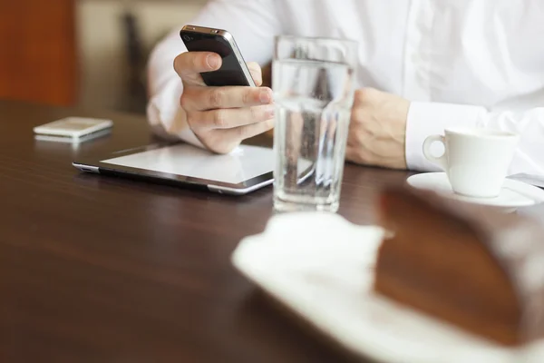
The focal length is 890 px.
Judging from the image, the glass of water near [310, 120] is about 140 millimeters long.
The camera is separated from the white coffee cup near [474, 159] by 776 millimeters.
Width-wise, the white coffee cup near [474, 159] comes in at 58 millimeters.
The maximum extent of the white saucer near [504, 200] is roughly 123 millimeters.
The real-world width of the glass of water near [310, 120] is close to 60 millimeters.
